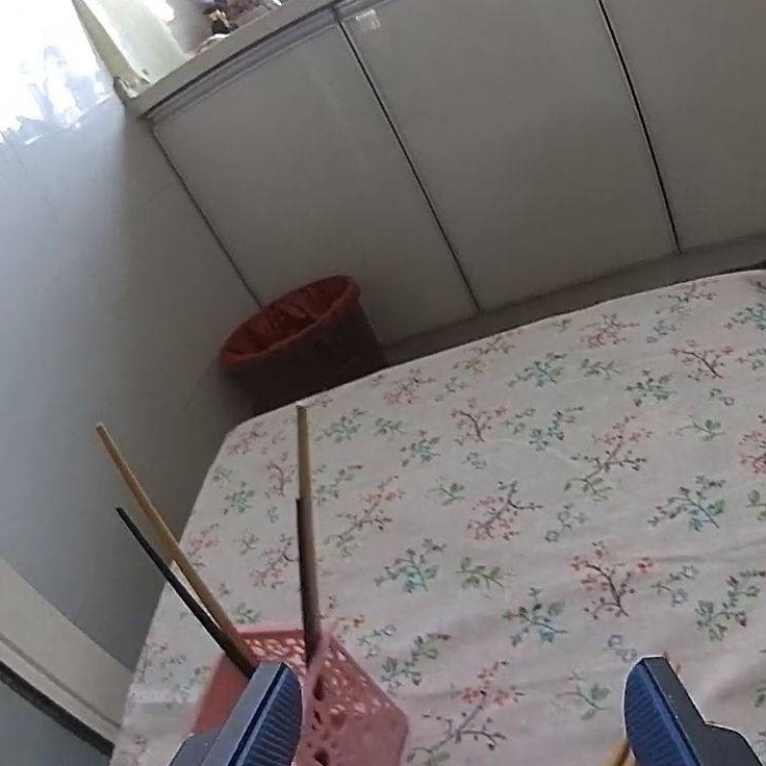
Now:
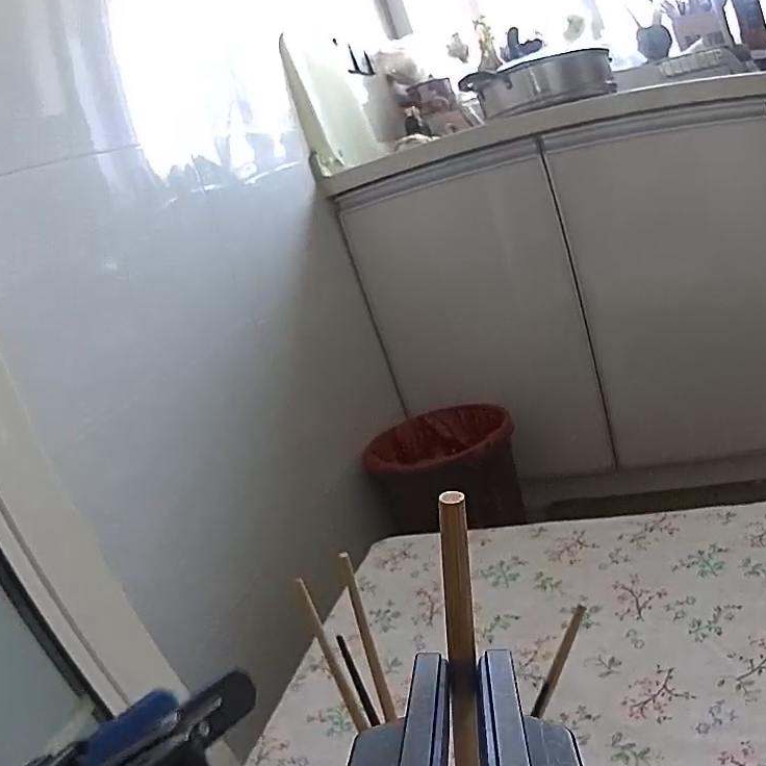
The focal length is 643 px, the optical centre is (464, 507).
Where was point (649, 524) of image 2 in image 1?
[484, 347]
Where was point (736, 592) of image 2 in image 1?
[576, 394]
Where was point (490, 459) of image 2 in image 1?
[341, 327]
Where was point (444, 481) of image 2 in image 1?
[299, 359]
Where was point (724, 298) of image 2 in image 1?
[554, 123]
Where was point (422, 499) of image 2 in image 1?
[283, 381]
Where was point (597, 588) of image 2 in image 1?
[436, 420]
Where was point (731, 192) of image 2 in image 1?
[541, 19]
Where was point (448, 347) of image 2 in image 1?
[286, 231]
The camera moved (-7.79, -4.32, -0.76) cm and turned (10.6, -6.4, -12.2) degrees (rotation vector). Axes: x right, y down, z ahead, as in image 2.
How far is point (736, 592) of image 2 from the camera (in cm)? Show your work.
In image 1: (576, 394)
Lens distortion: too large to triangulate
Estimated depth ≈ 51.9 cm
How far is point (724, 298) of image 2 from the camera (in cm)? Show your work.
In image 1: (554, 123)
Lens distortion: too large to triangulate
Estimated depth ≈ 99.4 cm
